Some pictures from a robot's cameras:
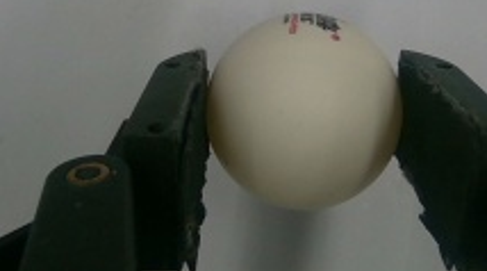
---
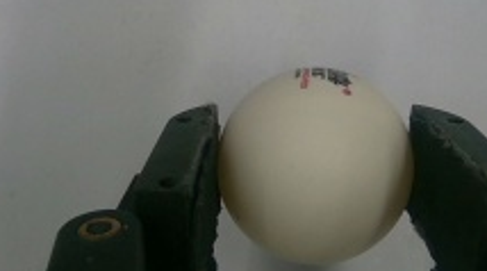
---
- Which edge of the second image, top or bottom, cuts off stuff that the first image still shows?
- bottom
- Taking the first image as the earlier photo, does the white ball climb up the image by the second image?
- no
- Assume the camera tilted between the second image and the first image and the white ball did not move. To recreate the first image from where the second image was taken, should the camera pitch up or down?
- down
